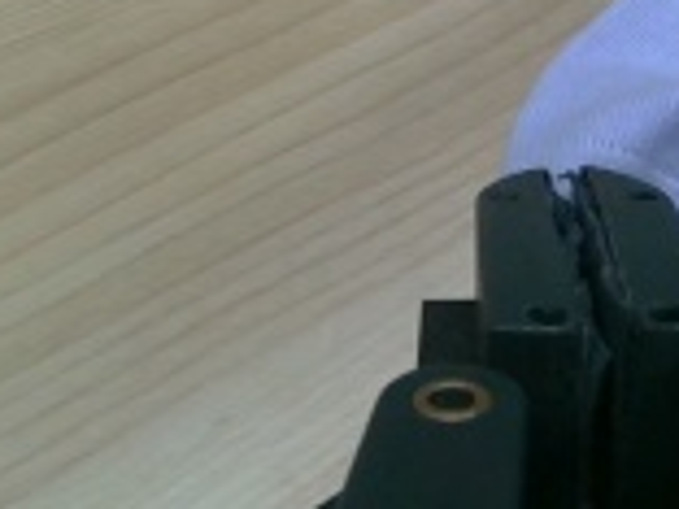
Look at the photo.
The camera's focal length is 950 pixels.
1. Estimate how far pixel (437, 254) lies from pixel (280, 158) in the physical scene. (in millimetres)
around 40 millimetres
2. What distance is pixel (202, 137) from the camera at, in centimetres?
around 20.6 centimetres
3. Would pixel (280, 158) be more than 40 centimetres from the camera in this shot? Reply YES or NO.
NO
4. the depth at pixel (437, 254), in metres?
around 0.192 metres
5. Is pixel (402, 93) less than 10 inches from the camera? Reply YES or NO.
YES
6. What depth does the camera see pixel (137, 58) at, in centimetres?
around 21.5 centimetres
